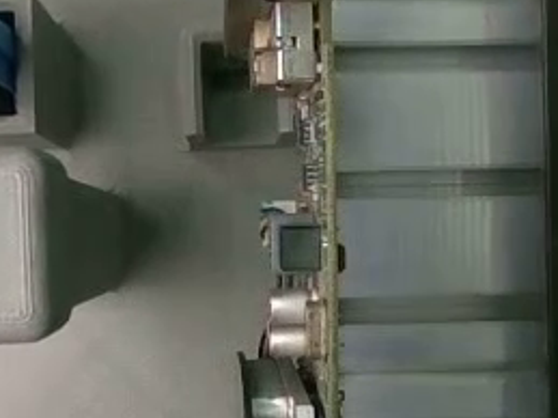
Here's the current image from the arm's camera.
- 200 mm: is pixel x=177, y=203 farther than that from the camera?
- Yep.
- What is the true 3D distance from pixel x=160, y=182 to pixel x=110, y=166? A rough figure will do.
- 16 mm.
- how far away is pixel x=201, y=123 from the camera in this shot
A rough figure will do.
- 224 mm.
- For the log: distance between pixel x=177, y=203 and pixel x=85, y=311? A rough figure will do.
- 44 mm.
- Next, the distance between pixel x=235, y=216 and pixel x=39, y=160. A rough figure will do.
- 142 mm.
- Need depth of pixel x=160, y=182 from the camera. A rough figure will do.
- 263 mm.
